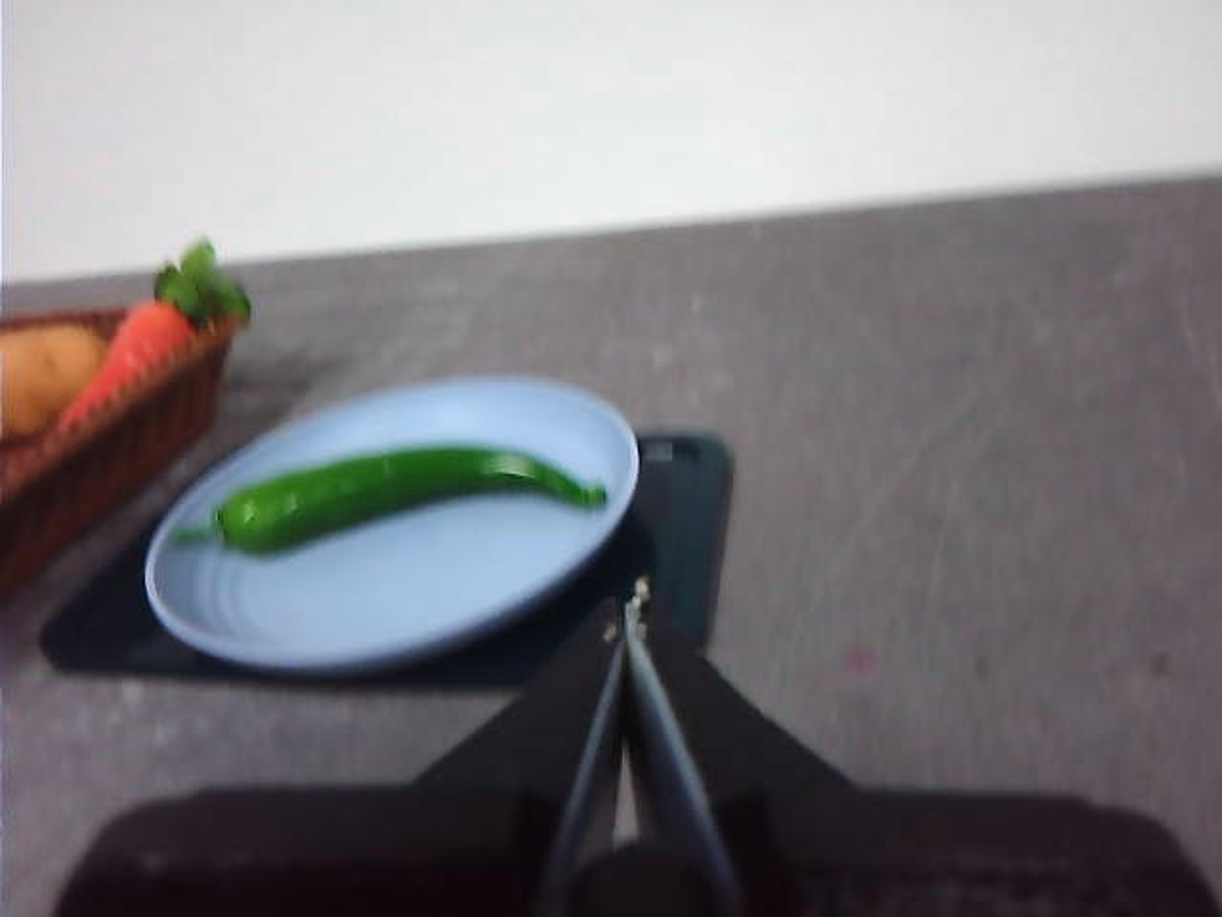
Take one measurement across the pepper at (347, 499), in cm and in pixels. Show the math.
Real span ≈ 14.6 cm
Opposite edges: (214, 518), (562, 470)
Span in the image = √((562 − 214)² + (518 − 470)²) = 351 px
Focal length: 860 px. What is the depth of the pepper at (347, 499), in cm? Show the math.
Distance from the camera = focal length × real span ÷ span in the image = 860 × 14.6 ÷ 351 = 35.8 cm
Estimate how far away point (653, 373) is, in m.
0.494
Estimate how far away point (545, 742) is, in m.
0.087
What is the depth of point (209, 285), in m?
0.483
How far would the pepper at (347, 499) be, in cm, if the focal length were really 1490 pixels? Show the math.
Distance from the camera = focal length × real span ÷ span in the image = 1490 × 14.6 ÷ 351 = 62.0 cm
